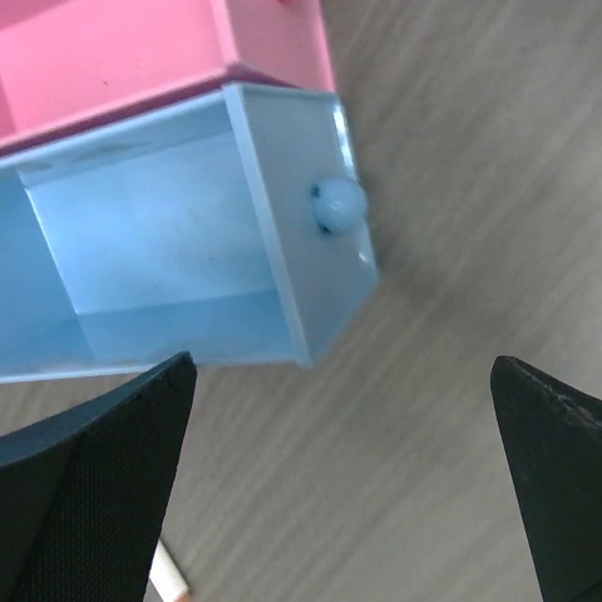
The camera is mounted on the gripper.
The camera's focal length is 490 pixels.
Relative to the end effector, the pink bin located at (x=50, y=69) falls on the left.
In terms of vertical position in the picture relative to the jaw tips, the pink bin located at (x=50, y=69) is further up.
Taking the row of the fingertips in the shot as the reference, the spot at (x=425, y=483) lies below it.
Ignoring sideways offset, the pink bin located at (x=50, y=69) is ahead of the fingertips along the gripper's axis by 14.8 cm.
